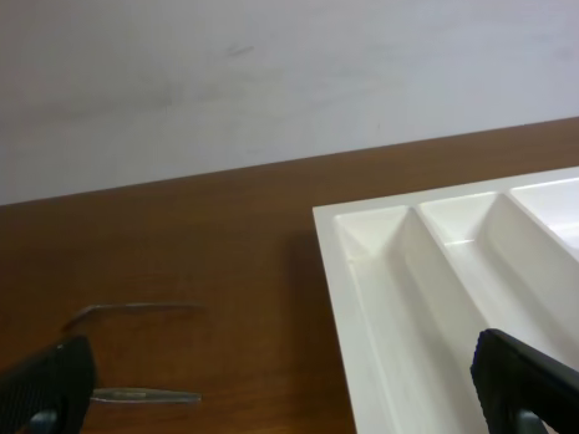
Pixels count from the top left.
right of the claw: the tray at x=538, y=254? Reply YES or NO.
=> YES
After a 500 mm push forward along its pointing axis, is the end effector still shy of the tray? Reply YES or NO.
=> NO
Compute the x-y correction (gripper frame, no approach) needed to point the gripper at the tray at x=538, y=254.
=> 205 mm to the right / 104 mm down
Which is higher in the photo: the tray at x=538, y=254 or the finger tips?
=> the tray at x=538, y=254
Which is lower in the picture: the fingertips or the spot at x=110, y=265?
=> the fingertips
